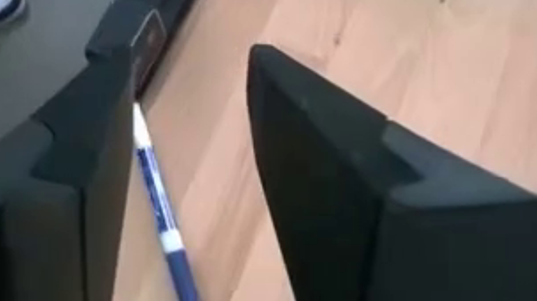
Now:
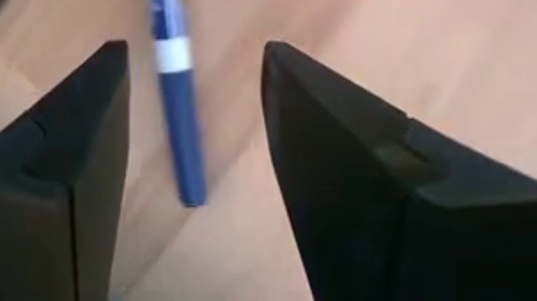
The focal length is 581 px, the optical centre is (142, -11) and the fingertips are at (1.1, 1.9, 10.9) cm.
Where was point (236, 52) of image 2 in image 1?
[208, 242]
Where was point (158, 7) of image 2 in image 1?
[159, 213]
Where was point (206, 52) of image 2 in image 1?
[191, 241]
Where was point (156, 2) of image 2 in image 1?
[157, 210]
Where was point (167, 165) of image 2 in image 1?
out of view
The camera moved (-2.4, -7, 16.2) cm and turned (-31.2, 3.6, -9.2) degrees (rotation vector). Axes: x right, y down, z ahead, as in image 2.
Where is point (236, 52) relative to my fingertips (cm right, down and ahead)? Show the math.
Same point in image 1: (208, 242)
Lens distortion: small
Corrected for the turn = (208, 242) rotated by (31.2, -3.6, 9.2) degrees = (154, -85)
Shift in y = -85 - 52 = -137 px
Pixels from centre = -85 - (-11) = -74 px
Depth = (focal length · move down - pixels from centre · move ahead) / shift = (581 · (-7) - (-74) · 16.2) / (-137) = (-4067 - (-1198.8)) / (-137) = -2868.2 / (-137) = 20.9 cm
Right of the camera = (x - centre x) · depth / focal length = (236 - 142) · 20.9 / 581 = 3.4 cm
Down from the camera = (y - centre y) · depth / focal length = (52 - (-11)) · 20.9 / 581 = 2.3 cm
Offset = (right, down, depth) - fingertips = (3.4, 2.3, 20.9) - (1.1, 1.9, 10.9) = (2.3, 0.4, 10.0) cm
Would the fingertips close on that exact spot? no
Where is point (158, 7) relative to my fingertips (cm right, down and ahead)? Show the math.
Same point in image 1: (159, 213)
Lens distortion: small
Corrected for the turn = (159, 213) rotated by (31.2, -3.6, 9.2) degrees = (113, -116)
Shift in y = -116 - 7 = -123 px
Pixels from centre = -116 - (-11) = -105 px
Depth = (focal length · move down - pixels from centre · move ahead) / shift = (581 · (-7) - (-105) · 16.2) / (-123) = (-4067 - (-1701)) / (-123) = -2366 / (-123) = 19.2 cm
Right of the camera = (x - centre x) · depth / focal length = (158 - 142) · 19.2 / 581 = 0.5 cm
Down from the camera = (y - centre y) · depth / focal length = (7 - (-11)) · 19.2 / 581 = 0.6 cm
Offset = (right, down, depth) - fingertips = (0.5, 0.6, 19.2) - (1.1, 1.9, 10.9) = (-0.6, -1.3, 8.3) cm
Would the fingertips close on that exact spot? no
